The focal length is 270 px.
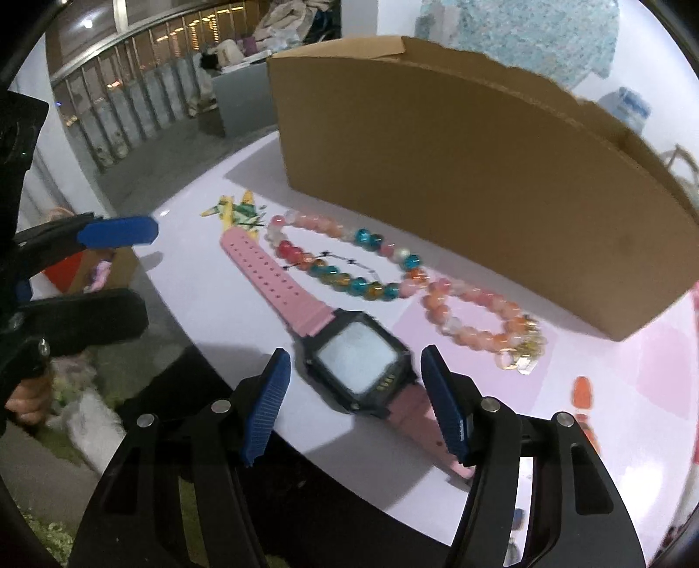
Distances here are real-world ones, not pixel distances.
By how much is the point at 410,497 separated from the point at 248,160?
12.06 inches

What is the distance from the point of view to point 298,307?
147mm

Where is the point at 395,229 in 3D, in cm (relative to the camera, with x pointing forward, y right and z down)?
(18.2, 2.5, -3.7)

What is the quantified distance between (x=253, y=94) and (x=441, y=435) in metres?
1.533

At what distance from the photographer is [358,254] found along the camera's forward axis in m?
0.171

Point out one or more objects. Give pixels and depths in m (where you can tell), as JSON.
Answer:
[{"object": "pink-orange bead bracelet", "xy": [481, 301]}, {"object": "open cardboard box", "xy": [459, 174], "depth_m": 0.122}, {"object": "pink-strapped watch", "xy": [280, 283], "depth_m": 0.158}, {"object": "multicoloured bead bracelet", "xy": [367, 237]}]

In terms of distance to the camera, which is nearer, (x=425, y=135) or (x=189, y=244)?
(x=425, y=135)

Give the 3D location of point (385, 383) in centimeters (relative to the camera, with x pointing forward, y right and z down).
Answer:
(11.3, 1.2, 4.5)

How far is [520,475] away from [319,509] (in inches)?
4.10

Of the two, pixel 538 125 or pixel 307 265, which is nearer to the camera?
pixel 538 125

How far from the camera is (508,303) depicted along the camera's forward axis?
0.474 feet

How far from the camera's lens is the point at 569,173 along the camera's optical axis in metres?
0.083

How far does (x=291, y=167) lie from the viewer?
0.188 metres

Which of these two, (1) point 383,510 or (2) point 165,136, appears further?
(2) point 165,136

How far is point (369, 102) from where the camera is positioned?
113 millimetres

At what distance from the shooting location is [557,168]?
0.086 meters

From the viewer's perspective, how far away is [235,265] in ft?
0.552

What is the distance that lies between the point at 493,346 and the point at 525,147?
0.104m
